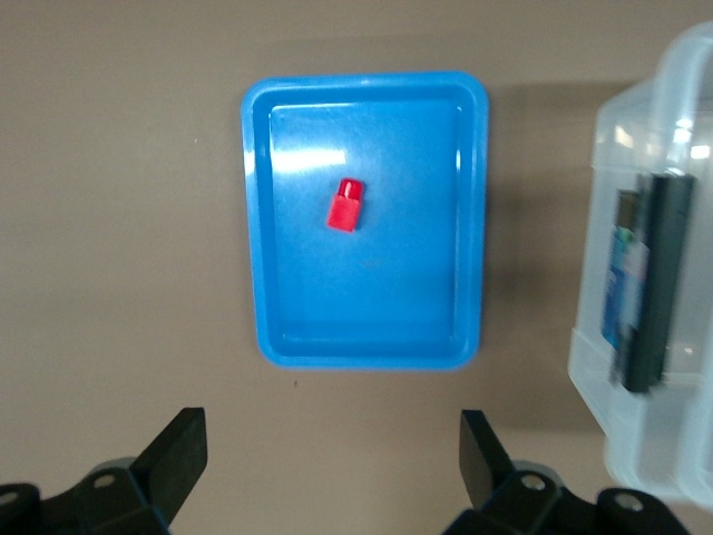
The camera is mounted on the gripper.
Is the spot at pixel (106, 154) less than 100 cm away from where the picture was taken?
Yes.
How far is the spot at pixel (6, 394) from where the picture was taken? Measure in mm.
599 mm.
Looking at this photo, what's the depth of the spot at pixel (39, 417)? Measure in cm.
60.5 cm.
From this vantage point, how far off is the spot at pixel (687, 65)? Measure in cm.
30.5 cm.
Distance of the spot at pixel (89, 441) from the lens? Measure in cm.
60.8 cm.
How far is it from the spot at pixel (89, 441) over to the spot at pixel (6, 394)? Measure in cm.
13.2 cm.
